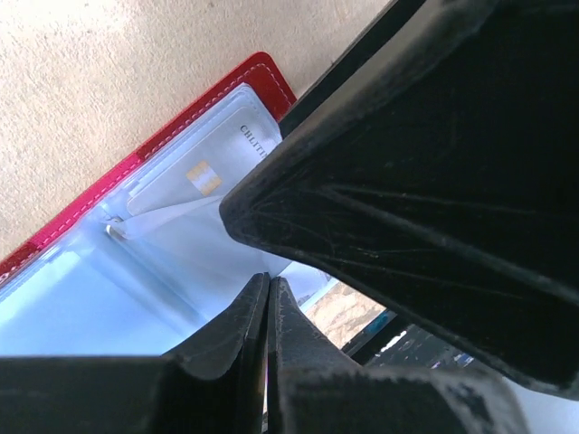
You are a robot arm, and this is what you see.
Query: At what distance from the camera does the spot at pixel (167,174) appear (meters)? Tell me briefly.
Result: Looks like 0.139 m.
Query: Which is nearer in depth, the spot at pixel (16,40) or the spot at pixel (228,121)? Tell me briefly.
Result: The spot at pixel (16,40), by the look of it.
Query: Give me the depth of the spot at pixel (57,186). [meters] Tell me briefly.
Result: Roughly 0.126 m from the viewpoint.
Query: Which would the camera see as farther away: the spot at pixel (42,61) or the spot at pixel (146,157)? Tell me briefly.
Result: The spot at pixel (146,157), by depth.
Query: Please tell me the depth of the spot at pixel (203,35) as seen from the camera. [meters] Tell me briefly.
Result: I'd estimate 0.130 m.
Query: How far is the spot at pixel (203,35) away from the spot at pixel (146,157) (meters)? Tell me briefly.
Result: Best guess: 0.045 m.
